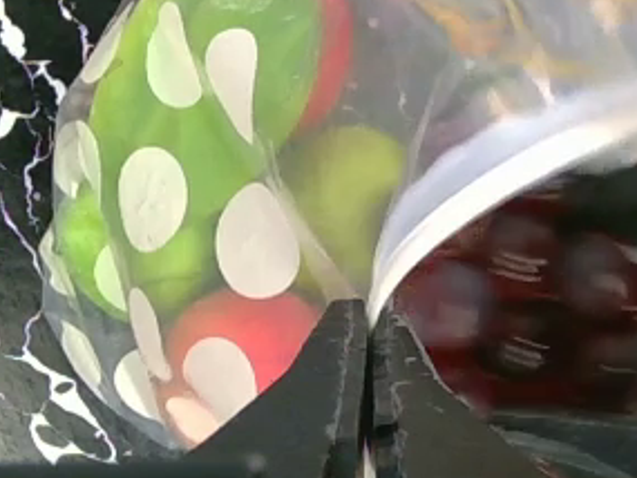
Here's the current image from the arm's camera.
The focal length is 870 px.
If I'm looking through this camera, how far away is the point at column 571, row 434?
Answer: 17.8 centimeters
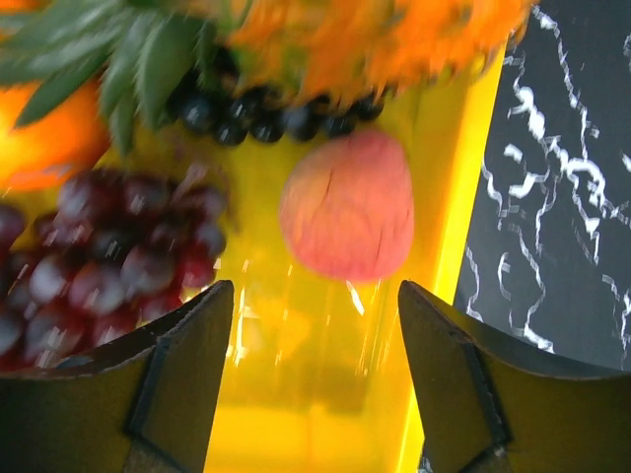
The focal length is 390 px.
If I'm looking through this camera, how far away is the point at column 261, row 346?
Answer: 23.1 centimeters
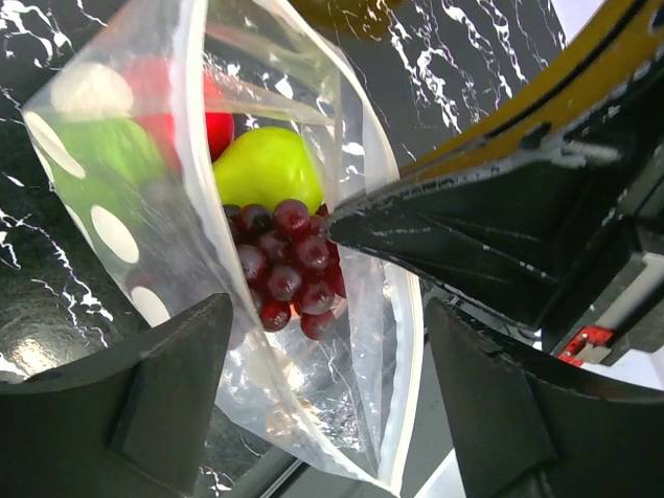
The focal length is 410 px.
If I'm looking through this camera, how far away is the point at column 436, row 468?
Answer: 44.0 centimeters
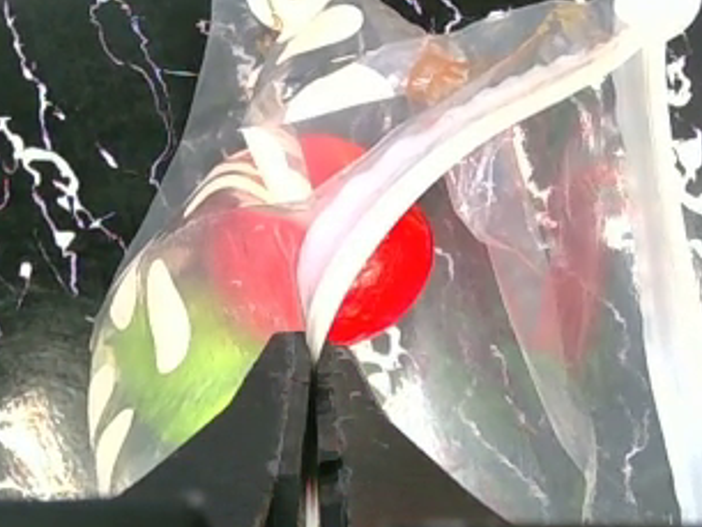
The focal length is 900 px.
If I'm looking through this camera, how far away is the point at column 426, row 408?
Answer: 39.8 centimeters
